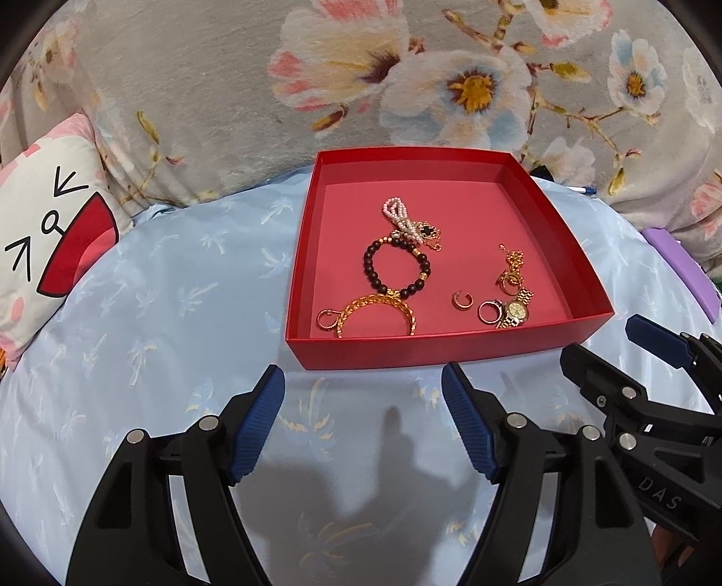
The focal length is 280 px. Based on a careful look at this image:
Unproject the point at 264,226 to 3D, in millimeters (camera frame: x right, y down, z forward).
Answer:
(-114, -78, 307)

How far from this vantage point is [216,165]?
0.36m

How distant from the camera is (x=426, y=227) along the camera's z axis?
0.27 m

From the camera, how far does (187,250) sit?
11.26 inches

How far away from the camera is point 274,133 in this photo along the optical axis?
13.13 inches

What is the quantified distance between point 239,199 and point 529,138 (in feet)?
1.47

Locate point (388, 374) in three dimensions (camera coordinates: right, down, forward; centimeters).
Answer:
(1.9, 5.6, 18.3)

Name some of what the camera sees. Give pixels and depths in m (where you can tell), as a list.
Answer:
- grey floral blanket (406,77): 0.268 m
- red tray (433,347): 0.159 m
- pearl strand (400,217)
- dark bead bracelet (397,268)
- cartoon pillow (50,235)
- gold chain bracelet (377,311)

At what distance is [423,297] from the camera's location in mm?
222

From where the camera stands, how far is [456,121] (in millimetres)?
316

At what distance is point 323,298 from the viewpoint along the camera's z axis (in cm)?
22.7

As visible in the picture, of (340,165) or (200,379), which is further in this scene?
(340,165)

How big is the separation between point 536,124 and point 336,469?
0.48 m

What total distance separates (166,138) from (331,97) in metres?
0.27

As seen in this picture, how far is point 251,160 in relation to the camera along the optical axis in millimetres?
365

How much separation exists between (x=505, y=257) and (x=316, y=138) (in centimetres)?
29.2

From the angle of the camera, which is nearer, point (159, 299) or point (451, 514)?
point (451, 514)

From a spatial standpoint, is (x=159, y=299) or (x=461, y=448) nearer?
(x=461, y=448)
